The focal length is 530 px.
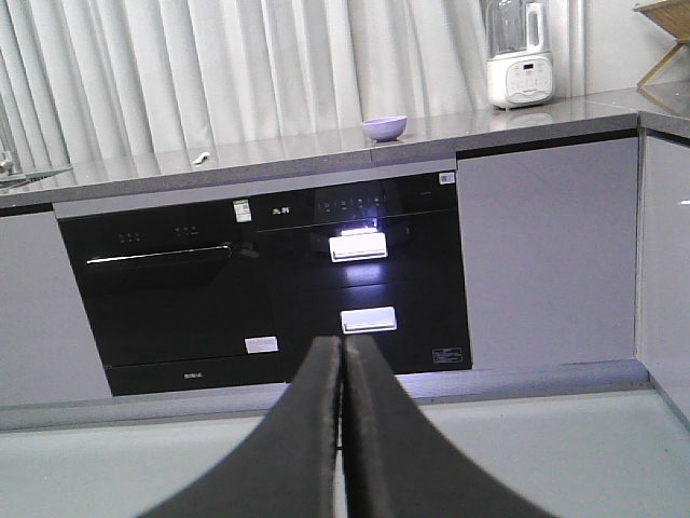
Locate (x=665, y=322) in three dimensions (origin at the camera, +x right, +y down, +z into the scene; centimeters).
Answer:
(81.6, 20.4, 136.5)

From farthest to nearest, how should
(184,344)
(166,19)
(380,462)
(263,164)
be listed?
(166,19)
(184,344)
(263,164)
(380,462)

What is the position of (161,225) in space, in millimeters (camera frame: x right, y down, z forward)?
(-533, -49, 1564)

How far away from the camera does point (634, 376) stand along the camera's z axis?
1.597 m

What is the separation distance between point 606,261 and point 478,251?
1.136 feet

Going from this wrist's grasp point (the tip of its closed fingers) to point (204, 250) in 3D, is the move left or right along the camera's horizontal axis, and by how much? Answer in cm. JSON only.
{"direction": "left", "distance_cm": 41.1}

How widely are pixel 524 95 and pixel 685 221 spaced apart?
0.717 m

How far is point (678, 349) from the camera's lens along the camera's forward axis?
1316 mm

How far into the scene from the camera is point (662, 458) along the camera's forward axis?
1.316 meters

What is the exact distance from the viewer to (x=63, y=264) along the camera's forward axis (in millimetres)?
1628

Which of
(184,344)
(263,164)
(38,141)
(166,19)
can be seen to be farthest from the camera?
(38,141)

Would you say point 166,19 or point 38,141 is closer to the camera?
point 166,19

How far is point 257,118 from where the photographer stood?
206.5cm

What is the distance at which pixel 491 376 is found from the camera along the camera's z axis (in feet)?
5.375

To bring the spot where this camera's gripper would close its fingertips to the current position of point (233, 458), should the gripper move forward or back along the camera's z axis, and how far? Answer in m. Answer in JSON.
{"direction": "back", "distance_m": 0.048}

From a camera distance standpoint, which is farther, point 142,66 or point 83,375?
point 142,66

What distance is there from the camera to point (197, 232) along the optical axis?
1563mm

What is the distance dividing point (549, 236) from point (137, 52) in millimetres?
1614

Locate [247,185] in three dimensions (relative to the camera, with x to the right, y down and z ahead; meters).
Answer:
(-0.271, -0.160, 1.504)

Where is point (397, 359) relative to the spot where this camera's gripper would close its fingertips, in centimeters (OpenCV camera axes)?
(16.5, 33.5, 152.7)

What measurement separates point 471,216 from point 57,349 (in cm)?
136.3

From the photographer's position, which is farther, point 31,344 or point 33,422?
point 33,422

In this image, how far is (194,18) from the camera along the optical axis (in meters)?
1.976

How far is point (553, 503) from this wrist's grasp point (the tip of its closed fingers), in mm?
1341

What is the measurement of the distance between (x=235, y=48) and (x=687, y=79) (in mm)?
1620

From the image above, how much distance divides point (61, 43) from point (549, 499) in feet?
7.396

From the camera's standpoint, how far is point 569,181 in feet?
4.648
